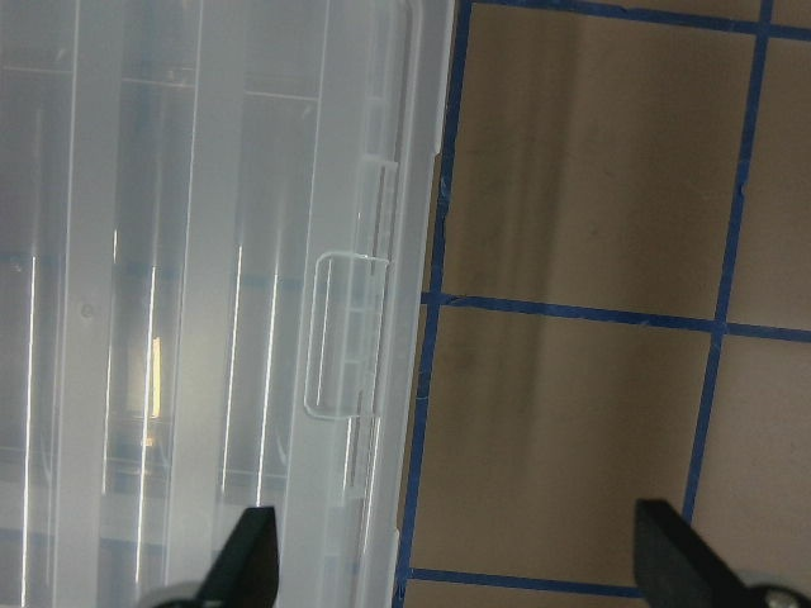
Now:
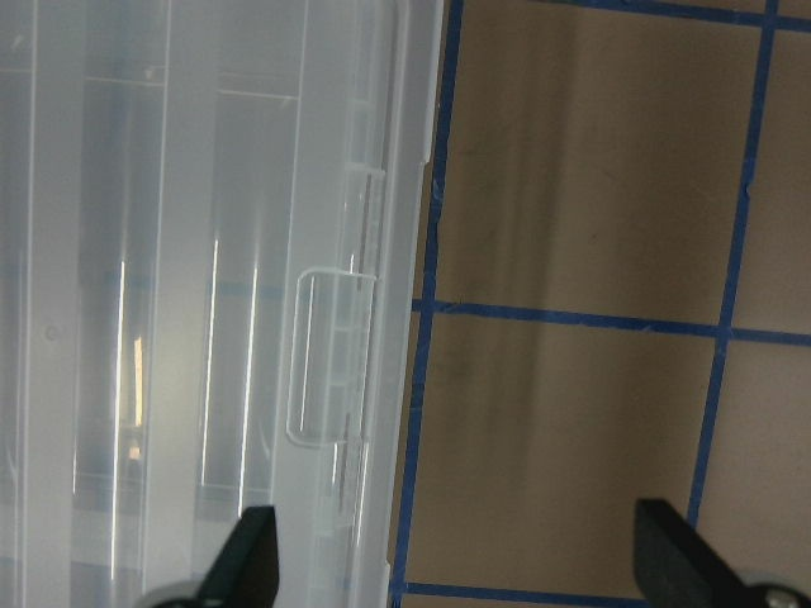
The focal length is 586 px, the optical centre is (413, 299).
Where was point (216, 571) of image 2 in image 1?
on the gripper
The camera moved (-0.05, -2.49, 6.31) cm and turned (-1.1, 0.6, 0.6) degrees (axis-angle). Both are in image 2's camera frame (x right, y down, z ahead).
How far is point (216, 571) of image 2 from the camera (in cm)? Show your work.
Match in image 1: it moves with the camera, so can't triangulate
Depth by eye ≈ 11.4 cm
